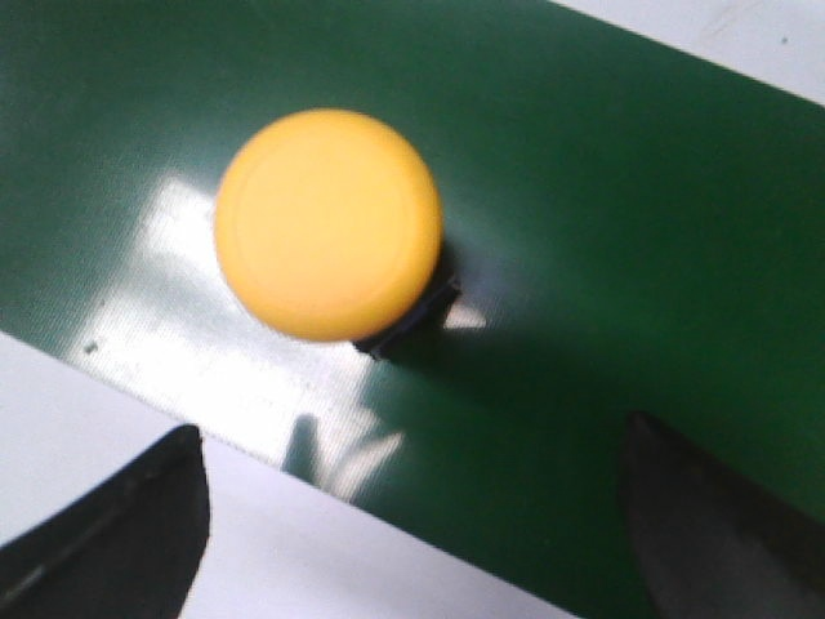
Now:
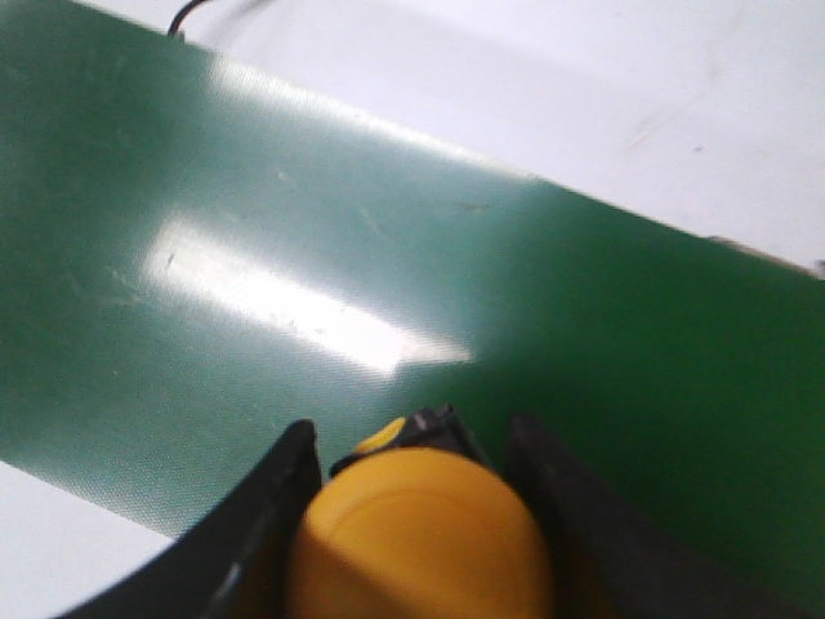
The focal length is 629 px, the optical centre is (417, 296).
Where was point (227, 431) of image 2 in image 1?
hidden
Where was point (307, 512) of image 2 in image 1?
on the gripper
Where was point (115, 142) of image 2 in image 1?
out of view
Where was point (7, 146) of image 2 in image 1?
out of view
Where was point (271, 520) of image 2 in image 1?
on the gripper
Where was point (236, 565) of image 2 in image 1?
on the gripper
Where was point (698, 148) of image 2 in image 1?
[782, 37]
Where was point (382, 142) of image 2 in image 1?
out of view
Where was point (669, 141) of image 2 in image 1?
[751, 27]
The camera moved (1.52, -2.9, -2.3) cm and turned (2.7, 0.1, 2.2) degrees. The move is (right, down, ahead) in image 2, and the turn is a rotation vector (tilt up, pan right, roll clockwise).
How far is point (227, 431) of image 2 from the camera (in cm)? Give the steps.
Match in image 1: hidden, so can't triangulate
Depth by eye ≈ 19.4 cm
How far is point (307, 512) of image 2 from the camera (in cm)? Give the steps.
Match in image 1: it moves with the camera, so can't triangulate
Depth by eye ≈ 9.1 cm
